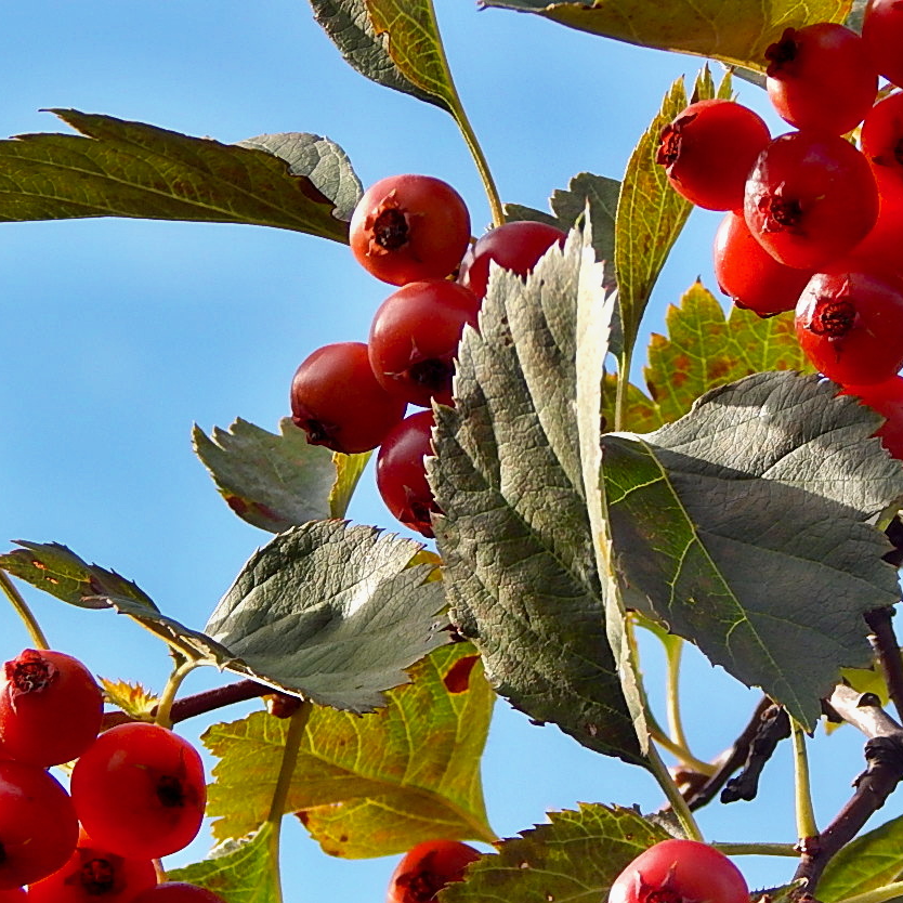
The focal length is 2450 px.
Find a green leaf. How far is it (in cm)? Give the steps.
Position in the image: (534, 499)
Endpoints: (518, 282), (554, 723)
Apparent size = √((554 - 518)² + (723 - 282)²) = 442 px
Real size ≈ 3.1 cm
Depth = focal length · real size / apparent size = 2450 · 3.1 / 442 = 17.2 cm
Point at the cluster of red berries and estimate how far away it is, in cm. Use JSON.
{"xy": [43, 879], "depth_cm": 18.9}
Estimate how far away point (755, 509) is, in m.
0.176
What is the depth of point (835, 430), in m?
0.175
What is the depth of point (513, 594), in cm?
17.3
